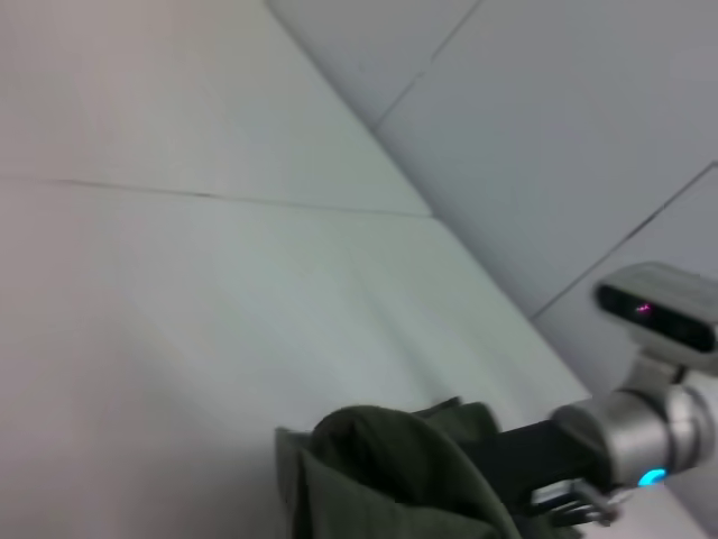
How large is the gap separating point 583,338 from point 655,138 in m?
0.282

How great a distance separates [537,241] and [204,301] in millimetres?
617

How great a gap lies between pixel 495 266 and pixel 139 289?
66.0 cm

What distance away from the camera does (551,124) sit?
96.2cm

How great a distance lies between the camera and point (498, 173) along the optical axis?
1004mm

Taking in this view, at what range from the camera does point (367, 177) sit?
3.029ft

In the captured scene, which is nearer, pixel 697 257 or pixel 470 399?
pixel 470 399

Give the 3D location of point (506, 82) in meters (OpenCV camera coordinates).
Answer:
(0.223, -0.277, 0.992)

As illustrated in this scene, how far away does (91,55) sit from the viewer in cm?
64.2

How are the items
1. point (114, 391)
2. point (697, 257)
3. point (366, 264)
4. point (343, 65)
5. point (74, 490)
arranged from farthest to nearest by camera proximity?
point (343, 65) → point (697, 257) → point (366, 264) → point (114, 391) → point (74, 490)

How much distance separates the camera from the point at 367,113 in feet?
3.644

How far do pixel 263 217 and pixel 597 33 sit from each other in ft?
1.861

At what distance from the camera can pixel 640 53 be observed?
89.8cm

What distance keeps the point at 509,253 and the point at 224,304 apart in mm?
596

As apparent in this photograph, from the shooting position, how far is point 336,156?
2.946ft

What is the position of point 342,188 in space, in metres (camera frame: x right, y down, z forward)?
(-0.011, -0.105, 0.833)

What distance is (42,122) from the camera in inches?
20.33

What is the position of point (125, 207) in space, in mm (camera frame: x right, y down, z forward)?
(-168, -50, 510)

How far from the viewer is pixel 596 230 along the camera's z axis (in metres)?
0.939

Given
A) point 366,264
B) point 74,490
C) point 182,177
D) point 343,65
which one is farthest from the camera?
point 343,65

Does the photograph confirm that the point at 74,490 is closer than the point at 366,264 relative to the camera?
Yes

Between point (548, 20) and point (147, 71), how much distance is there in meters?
0.563

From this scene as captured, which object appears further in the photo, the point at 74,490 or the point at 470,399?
the point at 470,399
